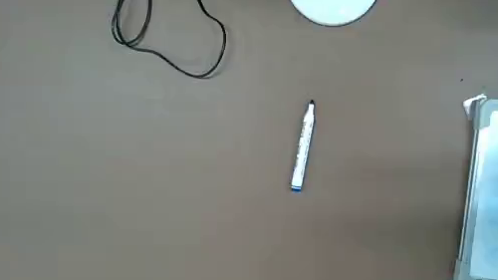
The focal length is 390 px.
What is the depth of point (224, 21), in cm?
55.2
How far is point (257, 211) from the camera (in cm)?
59.4
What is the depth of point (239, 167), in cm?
58.4
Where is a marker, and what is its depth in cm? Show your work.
Position in the image: (303, 143)
Opposite edges: (295, 192), (313, 101)
Apparent size = √((313 − 295)² + (192 − 101)²) = 93 px
True size ≈ 13.7 cm
Distance = focal length × true size ÷ apparent size = 390 × 13.7 ÷ 93 = 57.5 cm
